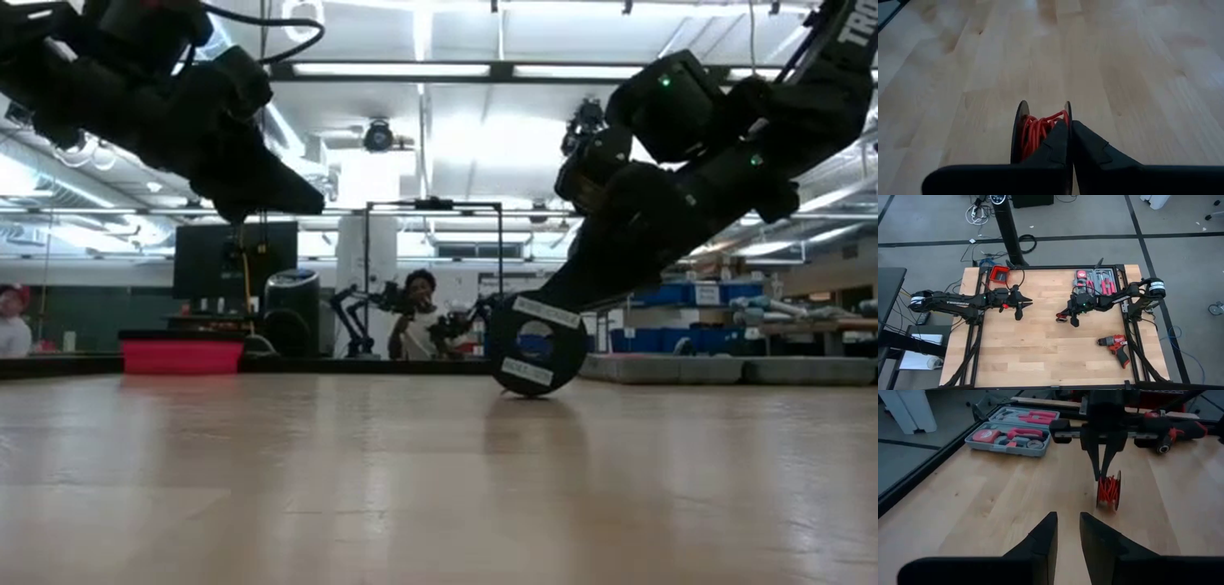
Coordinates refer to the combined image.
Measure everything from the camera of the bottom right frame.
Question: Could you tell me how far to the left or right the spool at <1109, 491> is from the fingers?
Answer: Roughly 0.080 m right.

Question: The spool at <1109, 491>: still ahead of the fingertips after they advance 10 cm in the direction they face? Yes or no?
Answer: yes

